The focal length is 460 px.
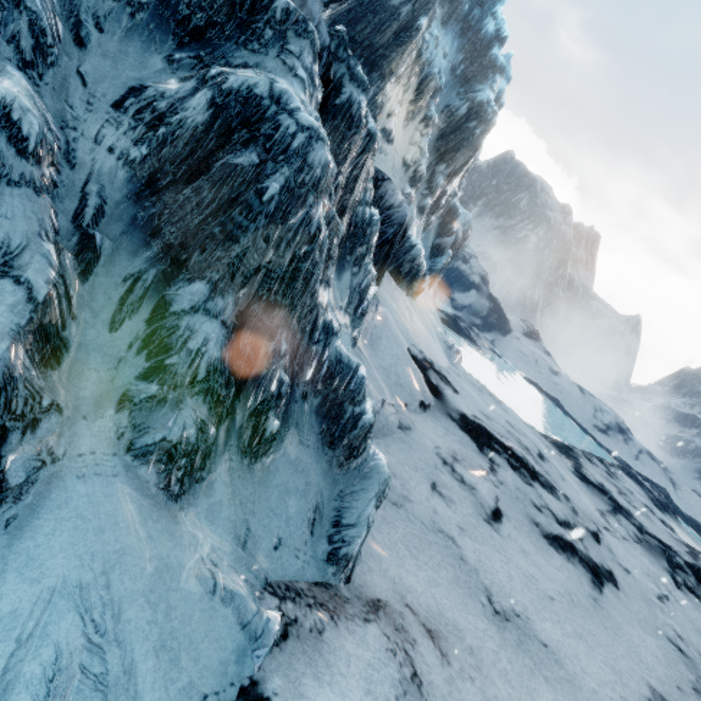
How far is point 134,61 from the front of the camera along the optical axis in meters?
3.34

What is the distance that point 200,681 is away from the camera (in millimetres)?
2813

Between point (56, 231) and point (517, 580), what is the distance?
24.6 feet

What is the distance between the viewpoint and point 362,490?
4.95 m

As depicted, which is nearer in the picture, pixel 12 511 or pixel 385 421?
pixel 12 511

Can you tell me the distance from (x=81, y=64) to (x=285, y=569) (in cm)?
410

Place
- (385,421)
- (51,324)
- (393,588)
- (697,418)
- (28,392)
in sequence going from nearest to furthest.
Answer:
(28,392) < (51,324) < (393,588) < (385,421) < (697,418)

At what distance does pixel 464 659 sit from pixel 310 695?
241 centimetres

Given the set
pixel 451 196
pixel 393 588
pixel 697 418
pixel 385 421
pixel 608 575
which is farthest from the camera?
pixel 697 418

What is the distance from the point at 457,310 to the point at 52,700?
1884 inches

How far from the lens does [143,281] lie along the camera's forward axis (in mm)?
3056

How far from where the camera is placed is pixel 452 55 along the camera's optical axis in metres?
18.5

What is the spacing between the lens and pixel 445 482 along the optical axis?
8187 millimetres

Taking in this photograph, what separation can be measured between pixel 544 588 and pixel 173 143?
8.23 meters

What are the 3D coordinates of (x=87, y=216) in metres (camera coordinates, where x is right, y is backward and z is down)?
(-1.65, -2.85, -0.85)

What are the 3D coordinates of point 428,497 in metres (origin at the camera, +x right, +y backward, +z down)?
(1.22, -7.37, 2.27)

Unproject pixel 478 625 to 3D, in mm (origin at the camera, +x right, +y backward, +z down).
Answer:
(1534, -5743, 3262)

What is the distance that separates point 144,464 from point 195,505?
58 cm

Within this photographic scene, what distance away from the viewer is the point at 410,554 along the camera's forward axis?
19.5 ft

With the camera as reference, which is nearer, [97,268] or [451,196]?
[97,268]

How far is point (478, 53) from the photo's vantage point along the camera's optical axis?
1911 cm

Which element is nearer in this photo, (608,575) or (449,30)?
(608,575)

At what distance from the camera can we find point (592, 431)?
43.5m
